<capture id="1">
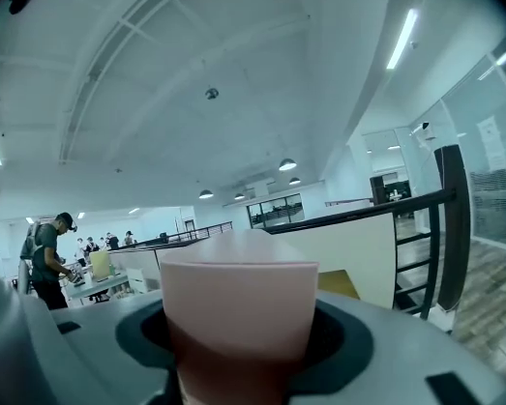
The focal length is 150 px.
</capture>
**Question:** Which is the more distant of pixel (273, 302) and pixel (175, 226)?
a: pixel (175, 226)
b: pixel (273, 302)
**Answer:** a

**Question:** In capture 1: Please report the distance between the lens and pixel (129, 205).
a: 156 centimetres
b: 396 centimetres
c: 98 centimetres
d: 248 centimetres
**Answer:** b

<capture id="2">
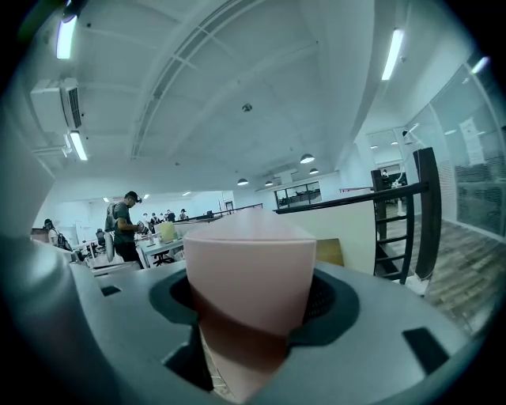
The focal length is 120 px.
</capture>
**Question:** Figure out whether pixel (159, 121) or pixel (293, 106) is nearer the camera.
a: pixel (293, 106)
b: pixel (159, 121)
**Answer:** b

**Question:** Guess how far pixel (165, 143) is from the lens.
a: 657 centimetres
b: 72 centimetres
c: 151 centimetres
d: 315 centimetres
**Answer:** d

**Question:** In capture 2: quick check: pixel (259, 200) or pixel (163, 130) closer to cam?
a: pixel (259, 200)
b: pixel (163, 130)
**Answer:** b

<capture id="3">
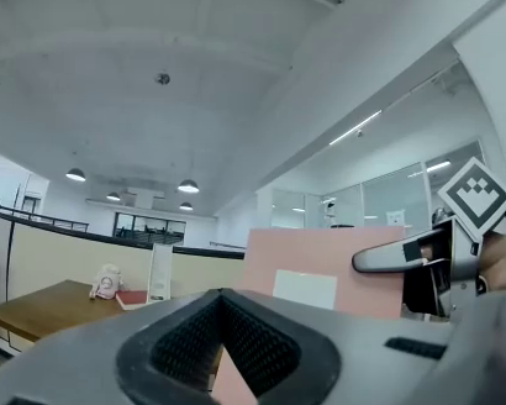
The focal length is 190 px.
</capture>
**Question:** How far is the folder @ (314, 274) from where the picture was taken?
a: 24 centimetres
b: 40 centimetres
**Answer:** a

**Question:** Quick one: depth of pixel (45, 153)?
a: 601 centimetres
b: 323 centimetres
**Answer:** b

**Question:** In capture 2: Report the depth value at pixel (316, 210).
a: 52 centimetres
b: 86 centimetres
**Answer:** b

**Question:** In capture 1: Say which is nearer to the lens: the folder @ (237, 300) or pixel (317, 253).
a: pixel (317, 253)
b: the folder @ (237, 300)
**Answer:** b

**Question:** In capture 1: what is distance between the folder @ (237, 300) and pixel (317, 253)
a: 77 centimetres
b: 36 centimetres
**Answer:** a

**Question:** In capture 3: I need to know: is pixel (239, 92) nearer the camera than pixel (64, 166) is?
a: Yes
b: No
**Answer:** a

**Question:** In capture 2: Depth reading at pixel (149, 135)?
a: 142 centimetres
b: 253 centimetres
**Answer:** b

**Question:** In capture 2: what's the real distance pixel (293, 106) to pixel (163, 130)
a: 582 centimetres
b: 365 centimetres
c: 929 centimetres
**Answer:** b

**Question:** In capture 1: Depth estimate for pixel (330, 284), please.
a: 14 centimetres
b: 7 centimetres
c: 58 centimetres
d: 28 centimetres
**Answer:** c

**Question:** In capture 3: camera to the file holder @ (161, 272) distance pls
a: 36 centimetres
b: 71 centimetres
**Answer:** b

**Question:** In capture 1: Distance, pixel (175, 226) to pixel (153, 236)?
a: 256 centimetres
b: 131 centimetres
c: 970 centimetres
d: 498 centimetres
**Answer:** b

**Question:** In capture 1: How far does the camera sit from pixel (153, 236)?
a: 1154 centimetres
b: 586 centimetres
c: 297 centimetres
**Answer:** b

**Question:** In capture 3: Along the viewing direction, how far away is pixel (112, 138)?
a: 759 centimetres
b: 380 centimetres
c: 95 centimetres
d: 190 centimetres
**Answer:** b

